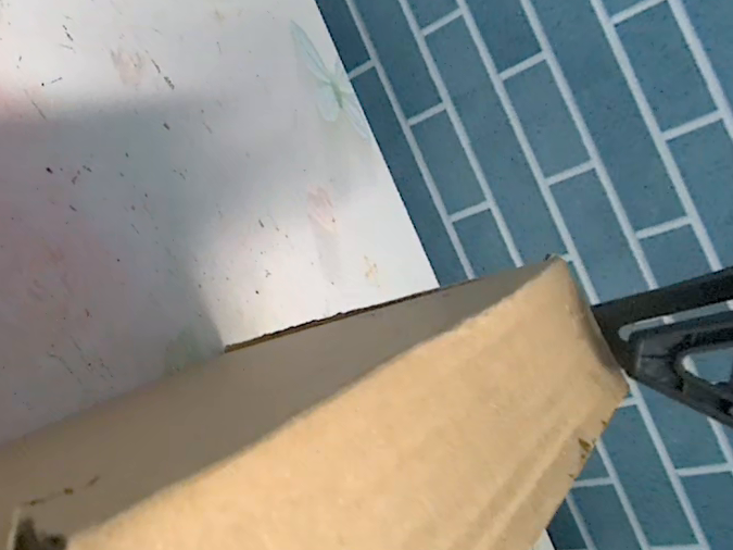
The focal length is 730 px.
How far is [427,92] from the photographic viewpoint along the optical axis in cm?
74.8

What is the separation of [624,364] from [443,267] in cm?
46.9

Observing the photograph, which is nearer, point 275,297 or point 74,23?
point 74,23

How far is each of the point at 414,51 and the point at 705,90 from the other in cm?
21.2

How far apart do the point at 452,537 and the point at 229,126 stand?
1.144 ft

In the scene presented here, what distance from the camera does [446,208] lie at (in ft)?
2.528

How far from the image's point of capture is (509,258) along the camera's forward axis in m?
0.766

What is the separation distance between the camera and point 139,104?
1.309 ft

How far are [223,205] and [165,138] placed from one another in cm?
5.5

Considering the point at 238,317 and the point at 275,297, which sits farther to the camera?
the point at 275,297

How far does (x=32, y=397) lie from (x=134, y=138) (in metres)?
0.163

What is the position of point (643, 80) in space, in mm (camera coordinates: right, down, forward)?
(197, -142, 701)

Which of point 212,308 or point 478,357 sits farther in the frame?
point 212,308

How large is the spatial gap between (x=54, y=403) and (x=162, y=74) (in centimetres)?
22.0

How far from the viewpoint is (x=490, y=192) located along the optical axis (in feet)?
2.478

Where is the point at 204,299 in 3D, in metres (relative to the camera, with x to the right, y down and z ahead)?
(-0.086, 0.014, 0.397)

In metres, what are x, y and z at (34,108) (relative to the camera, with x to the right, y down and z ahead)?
(-0.153, -0.075, 0.321)

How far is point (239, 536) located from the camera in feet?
0.366

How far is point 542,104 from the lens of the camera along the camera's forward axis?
0.724 m

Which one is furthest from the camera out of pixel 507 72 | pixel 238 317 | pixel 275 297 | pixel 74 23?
pixel 507 72

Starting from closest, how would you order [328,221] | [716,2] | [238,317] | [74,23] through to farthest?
[74,23], [238,317], [328,221], [716,2]

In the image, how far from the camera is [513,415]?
0.233 metres

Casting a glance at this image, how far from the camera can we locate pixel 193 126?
17.35 inches
